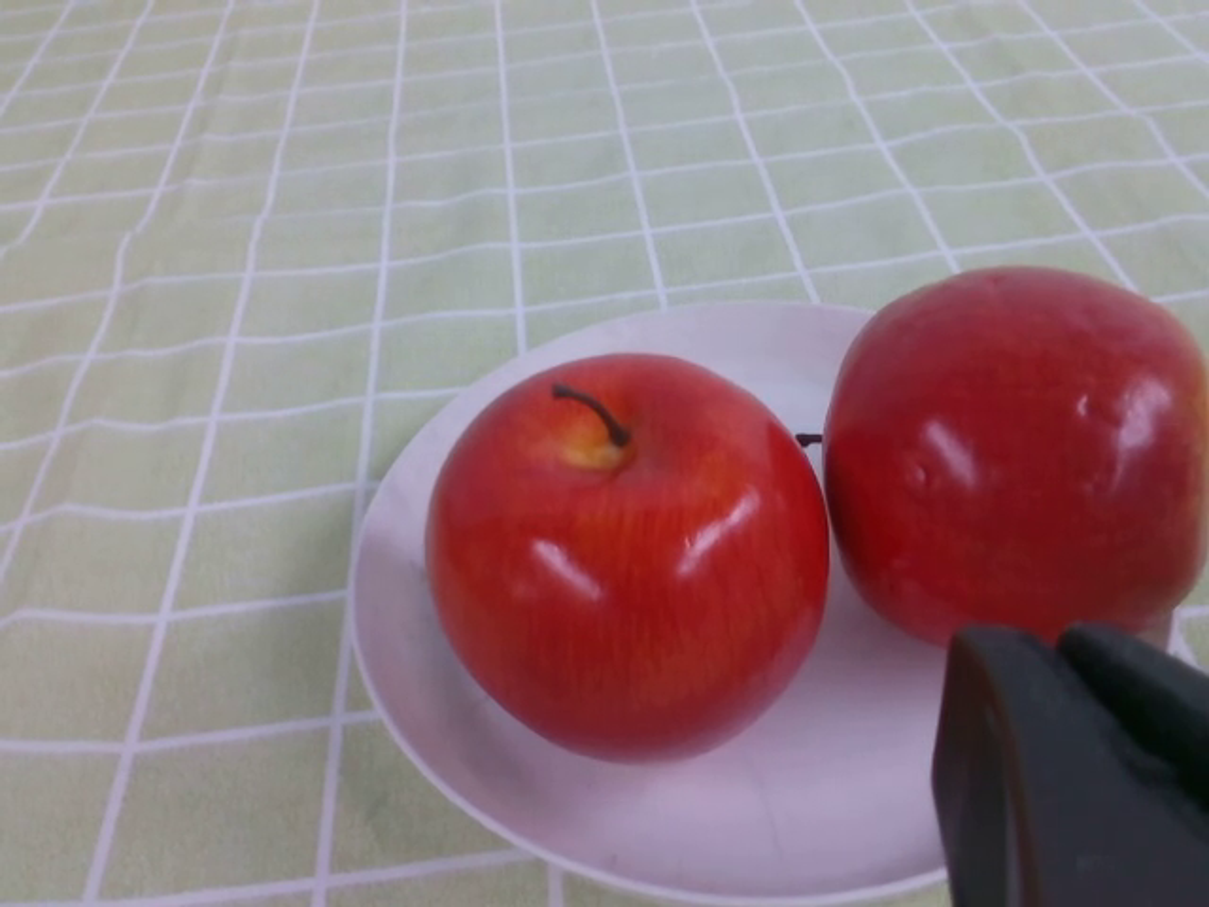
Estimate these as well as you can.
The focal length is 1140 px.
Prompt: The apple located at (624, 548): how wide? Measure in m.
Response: Edge to edge, the apple located at (624, 548) spans 0.078 metres.

